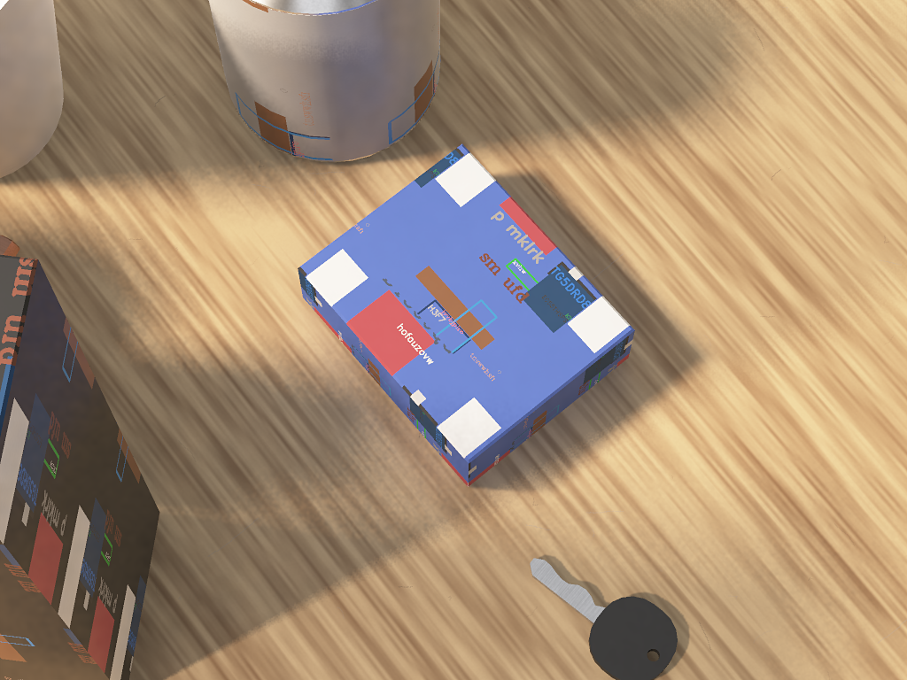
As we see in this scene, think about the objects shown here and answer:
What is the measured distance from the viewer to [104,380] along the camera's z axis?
0.684 meters

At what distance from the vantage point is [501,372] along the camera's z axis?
65.6 cm

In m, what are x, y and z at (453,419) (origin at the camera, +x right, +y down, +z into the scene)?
(0.000, 0.025, 0.651)

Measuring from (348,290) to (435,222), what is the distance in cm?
3.6

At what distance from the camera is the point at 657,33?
0.729 meters

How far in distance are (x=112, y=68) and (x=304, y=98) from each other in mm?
95

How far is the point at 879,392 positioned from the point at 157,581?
24.2cm

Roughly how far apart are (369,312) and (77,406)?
15.3 cm

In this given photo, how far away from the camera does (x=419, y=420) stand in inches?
26.19

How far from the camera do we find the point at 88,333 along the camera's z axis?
0.689 m

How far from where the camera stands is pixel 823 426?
0.679 m

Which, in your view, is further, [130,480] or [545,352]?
[545,352]

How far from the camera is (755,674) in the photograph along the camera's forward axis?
650 millimetres

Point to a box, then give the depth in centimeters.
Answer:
(465, 313), 66.3 centimeters

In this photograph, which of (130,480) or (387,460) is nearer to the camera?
(130,480)

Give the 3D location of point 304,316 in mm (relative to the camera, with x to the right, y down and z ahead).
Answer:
(-49, -8, 692)

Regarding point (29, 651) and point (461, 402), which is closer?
point (29, 651)

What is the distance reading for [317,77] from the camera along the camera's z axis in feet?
2.128
